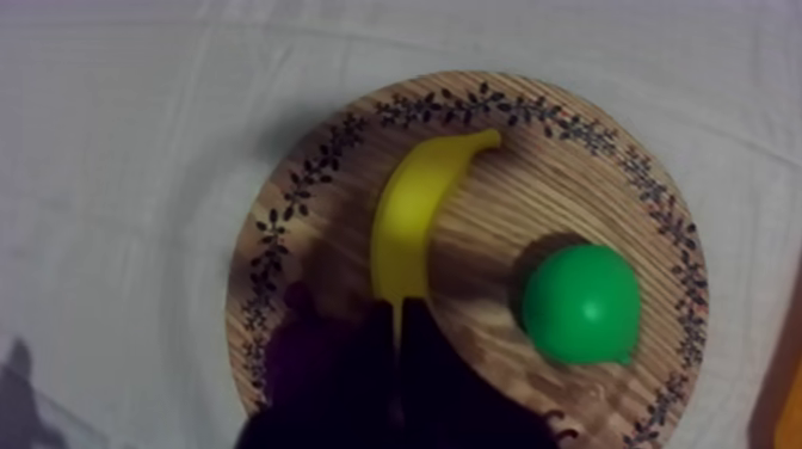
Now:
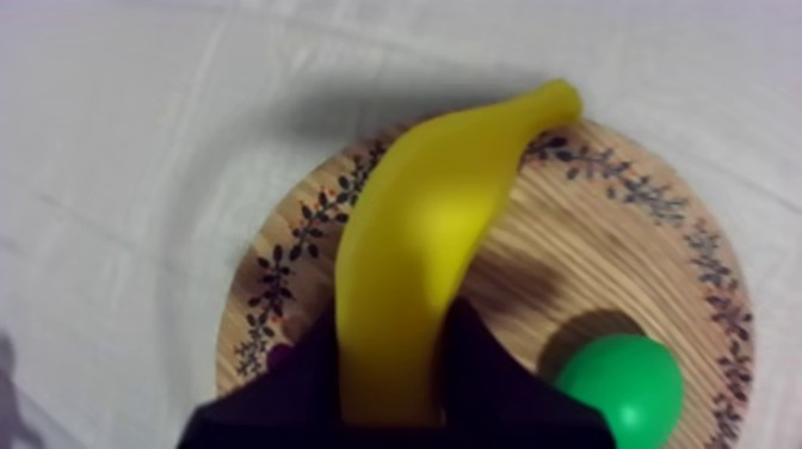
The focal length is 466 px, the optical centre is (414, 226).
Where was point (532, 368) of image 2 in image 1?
[504, 291]
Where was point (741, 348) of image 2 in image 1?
[691, 256]
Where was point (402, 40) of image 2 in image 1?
[361, 31]
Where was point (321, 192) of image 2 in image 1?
[306, 160]
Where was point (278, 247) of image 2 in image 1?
[273, 211]
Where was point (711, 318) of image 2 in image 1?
[658, 231]
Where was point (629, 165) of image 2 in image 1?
[560, 108]
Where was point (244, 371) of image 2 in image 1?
[251, 327]
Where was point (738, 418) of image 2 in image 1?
[701, 322]
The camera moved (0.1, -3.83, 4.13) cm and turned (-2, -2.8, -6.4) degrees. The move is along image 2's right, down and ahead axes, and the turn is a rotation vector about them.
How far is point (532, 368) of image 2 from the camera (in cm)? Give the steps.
Same point in image 1: (504, 291)
Lens distortion: too large to triangulate
Estimated depth ≈ 22.7 cm
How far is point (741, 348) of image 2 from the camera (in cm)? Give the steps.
Same point in image 1: (691, 256)
Lens distortion: too large to triangulate
Estimated depth ≈ 20.6 cm
